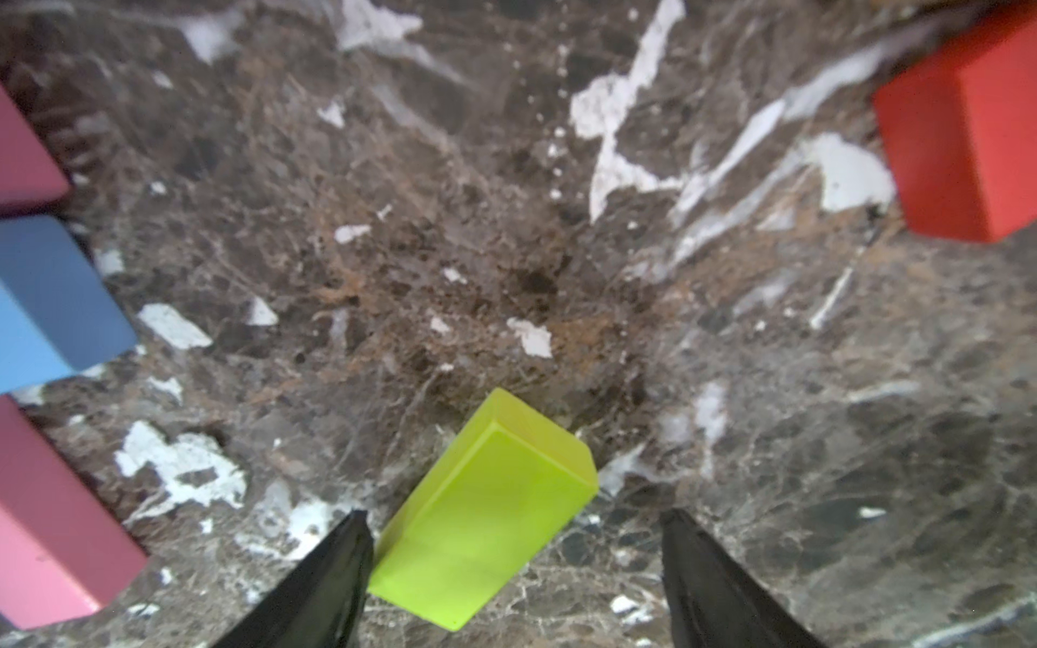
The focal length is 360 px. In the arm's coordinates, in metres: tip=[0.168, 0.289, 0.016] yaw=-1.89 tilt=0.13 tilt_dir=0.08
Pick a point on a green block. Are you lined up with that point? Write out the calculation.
Green block: at (482, 516)
Going straight down, the gripper lands at: (517, 532)
Error right in the picture: about -0.007 m
Error up in the picture: about 0.012 m
Picture right, in the arm's axes = (cos(yaw), sin(yaw)) = (cos(-1.89), sin(-1.89)) = (-0.314, -0.949)
Picture up, in the arm's axes = (-sin(yaw), cos(yaw)) = (0.949, -0.314)
Move = error right * picture right + error up * picture up = -0.007 * (-0.314, -0.949) + 0.012 * (0.949, -0.314) = (0.014, 0.003) m
Goal = tip + move = (0.168, 0.289) + (0.014, 0.003) = (0.182, 0.292) m
Distance to move = sqrt(0.014^2 + 0.003^2) = 0.014 m
Lined up (within 0.02 m)? 0.014 < 0.02, so yes
